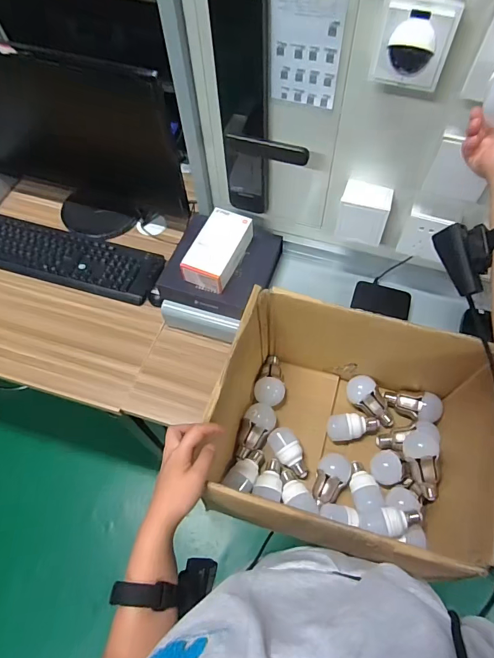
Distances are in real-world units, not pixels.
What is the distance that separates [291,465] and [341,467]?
0.088m

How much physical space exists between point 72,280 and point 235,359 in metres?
0.564

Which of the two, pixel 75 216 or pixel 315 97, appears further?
pixel 75 216

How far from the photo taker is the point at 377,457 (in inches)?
25.43

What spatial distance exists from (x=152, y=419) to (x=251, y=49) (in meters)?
0.660

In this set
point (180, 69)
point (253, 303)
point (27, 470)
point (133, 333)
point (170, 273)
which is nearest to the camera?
point (253, 303)

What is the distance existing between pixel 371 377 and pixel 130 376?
494 millimetres

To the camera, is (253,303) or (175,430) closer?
(175,430)

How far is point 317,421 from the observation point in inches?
29.00

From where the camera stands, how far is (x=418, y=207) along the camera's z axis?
697mm

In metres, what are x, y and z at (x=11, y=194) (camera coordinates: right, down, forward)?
(-0.624, -0.350, 1.136)

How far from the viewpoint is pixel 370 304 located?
79.8 centimetres

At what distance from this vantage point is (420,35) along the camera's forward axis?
475 mm

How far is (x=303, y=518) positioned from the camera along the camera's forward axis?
1.436 feet

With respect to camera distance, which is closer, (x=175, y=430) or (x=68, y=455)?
(x=175, y=430)

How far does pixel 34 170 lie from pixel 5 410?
1.410 m

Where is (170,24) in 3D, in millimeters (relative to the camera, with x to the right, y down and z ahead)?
(-106, -434, 622)

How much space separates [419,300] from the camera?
2.790ft

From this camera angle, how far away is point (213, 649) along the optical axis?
0.245 metres

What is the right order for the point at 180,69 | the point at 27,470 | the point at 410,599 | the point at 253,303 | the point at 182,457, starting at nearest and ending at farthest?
the point at 410,599
the point at 182,457
the point at 253,303
the point at 180,69
the point at 27,470

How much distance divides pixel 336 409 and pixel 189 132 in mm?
590

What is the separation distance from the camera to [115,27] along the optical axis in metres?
0.908

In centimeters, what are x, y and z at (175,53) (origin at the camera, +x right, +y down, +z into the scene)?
(-10.5, -41.3, 65.1)
